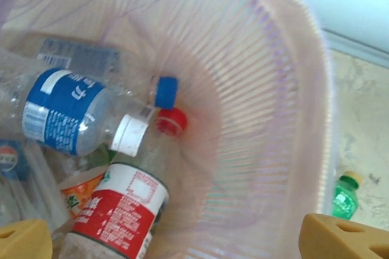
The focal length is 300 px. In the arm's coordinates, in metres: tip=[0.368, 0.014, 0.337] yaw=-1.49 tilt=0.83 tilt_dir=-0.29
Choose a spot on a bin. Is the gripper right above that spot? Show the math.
Bin: at (286, 92)
Going straight down, the gripper lands at: (102, 220)
Error right in the image ≈ 0.091 m
Error up in the image ≈ 0.076 m
Image right, in the arm's axes = (cos(yaw), sin(yaw)) = (cos(-1.49), sin(-1.49)) = (0.081, -0.997)
Image up, in the arm's axes = (-sin(yaw), cos(yaw)) = (0.997, 0.081)
Move = error right * image right + error up * image up = 0.091 * (0.081, -0.997) + 0.076 * (0.997, 0.081) = (0.083, -0.085) m
Target = tip + move = (0.368, 0.014) + (0.083, -0.085) = (0.451, -0.071) m
Distance to move = sqrt(0.083^2 + (-0.085)^2) = 0.119 m
Lined up (within 0.02 m)? 0.119 >= 0.02, so no
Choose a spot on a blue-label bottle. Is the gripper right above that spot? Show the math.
Blue-label bottle: at (59, 111)
Going straight down, the gripper lands at: (102, 220)
Error right in the image ≈ -0.038 m
Error up in the image ≈ 0.075 m
Image right, in the arm's axes = (cos(yaw), sin(yaw)) = (cos(-1.49), sin(-1.49)) = (0.081, -0.997)
Image up, in the arm's axes = (-sin(yaw), cos(yaw)) = (0.997, 0.081)
Move = error right * image right + error up * image up = -0.038 * (0.081, -0.997) + 0.075 * (0.997, 0.081) = (0.072, 0.044) m
Target = tip + move = (0.368, 0.014) + (0.072, 0.044) = (0.440, 0.058) m
Distance to move = sqrt(0.072^2 + 0.044^2) = 0.084 m
Lined up (within 0.02 m)? 0.084 >= 0.02, so no
